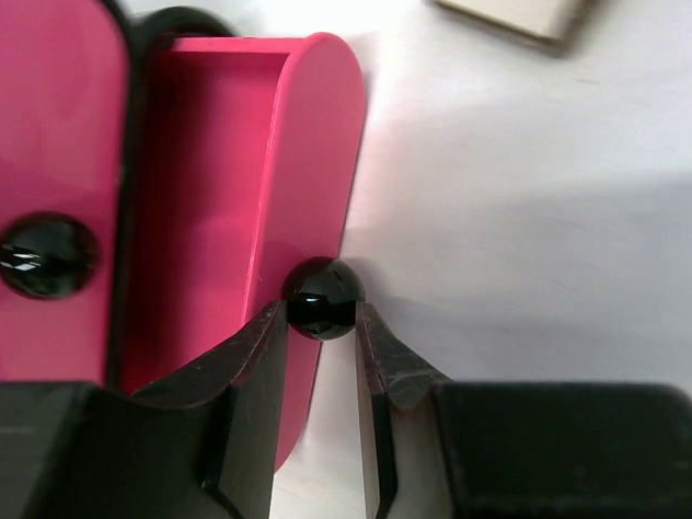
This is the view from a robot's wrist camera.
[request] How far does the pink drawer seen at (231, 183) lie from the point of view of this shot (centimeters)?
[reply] It's roughly 19.1 cm from the lens.
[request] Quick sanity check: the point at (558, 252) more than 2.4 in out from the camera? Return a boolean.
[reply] true
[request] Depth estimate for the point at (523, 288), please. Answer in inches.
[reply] Approximately 5.3 in.
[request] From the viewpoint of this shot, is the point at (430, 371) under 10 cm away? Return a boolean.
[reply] true
